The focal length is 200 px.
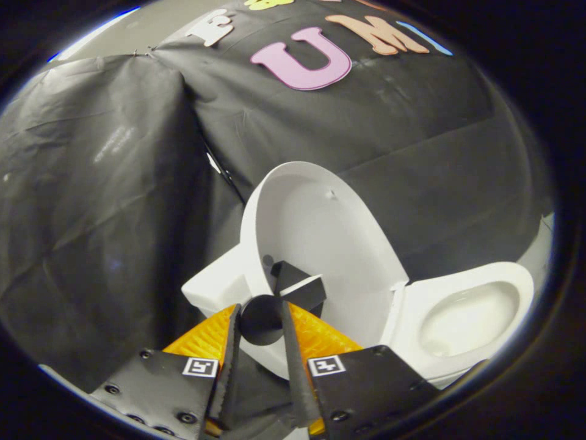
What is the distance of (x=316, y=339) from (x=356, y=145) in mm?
599

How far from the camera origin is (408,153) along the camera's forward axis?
0.509 m

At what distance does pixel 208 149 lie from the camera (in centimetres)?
67.4

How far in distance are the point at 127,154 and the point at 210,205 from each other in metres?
0.334

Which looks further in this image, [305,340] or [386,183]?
[386,183]

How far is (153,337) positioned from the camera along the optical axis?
325 millimetres

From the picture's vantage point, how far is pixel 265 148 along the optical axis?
63.2 cm

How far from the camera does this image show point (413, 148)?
0.496 metres

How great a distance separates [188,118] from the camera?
567 mm

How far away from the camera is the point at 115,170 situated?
0.359 m

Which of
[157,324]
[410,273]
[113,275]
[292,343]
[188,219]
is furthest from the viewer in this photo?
[410,273]

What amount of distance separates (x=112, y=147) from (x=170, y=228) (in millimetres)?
342

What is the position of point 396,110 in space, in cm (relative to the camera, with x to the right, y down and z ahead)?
(33.5, -38.5, 46.8)

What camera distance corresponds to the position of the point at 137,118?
40.3 cm

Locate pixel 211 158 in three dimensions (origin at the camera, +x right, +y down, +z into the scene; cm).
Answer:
(-29.7, -26.8, 67.2)

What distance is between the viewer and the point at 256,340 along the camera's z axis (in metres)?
0.112

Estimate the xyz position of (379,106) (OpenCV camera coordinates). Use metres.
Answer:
(0.284, -0.402, 0.479)

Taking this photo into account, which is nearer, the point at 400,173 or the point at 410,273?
the point at 400,173

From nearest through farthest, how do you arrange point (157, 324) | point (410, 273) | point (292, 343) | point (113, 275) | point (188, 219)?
point (292, 343)
point (113, 275)
point (157, 324)
point (188, 219)
point (410, 273)

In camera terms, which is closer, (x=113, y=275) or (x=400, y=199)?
(x=113, y=275)

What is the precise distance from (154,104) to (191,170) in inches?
13.24

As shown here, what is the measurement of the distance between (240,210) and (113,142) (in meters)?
0.513

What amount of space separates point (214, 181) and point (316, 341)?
681mm
